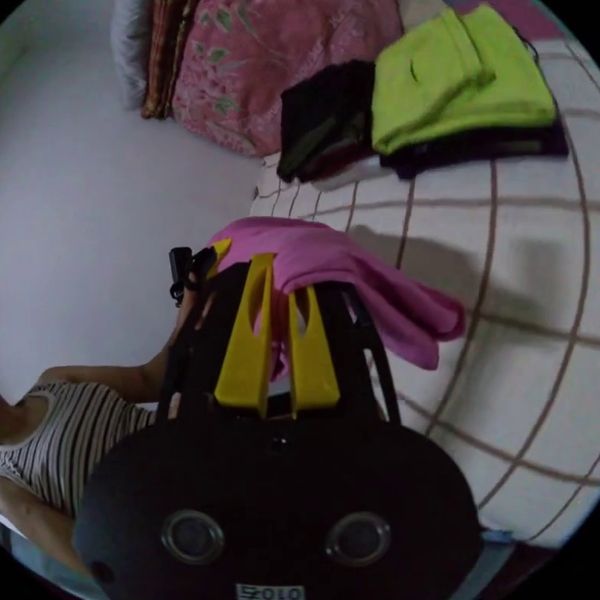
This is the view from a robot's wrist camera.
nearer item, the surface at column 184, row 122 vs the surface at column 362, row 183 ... The surface at column 362, row 183
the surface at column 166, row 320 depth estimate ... 125cm
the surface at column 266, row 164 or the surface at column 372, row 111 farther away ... The surface at column 266, row 164
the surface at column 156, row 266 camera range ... 116cm
